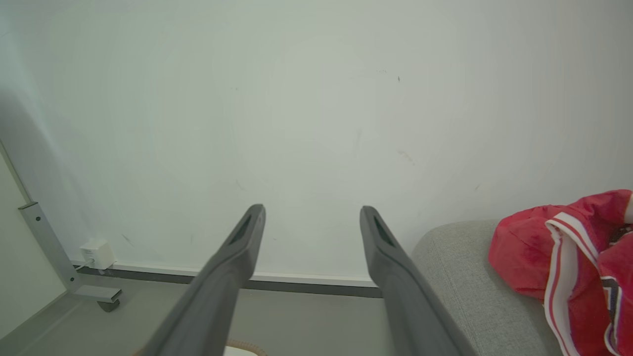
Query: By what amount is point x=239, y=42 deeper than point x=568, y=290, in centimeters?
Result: 28 centimeters.
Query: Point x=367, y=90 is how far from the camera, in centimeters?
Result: 51 centimeters.
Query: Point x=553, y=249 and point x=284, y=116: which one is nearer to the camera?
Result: Point x=553, y=249.
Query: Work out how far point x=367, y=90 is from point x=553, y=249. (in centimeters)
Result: 39 centimeters.
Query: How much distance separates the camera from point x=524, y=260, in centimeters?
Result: 26 centimeters.
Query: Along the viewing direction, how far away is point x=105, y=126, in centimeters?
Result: 64 centimeters.
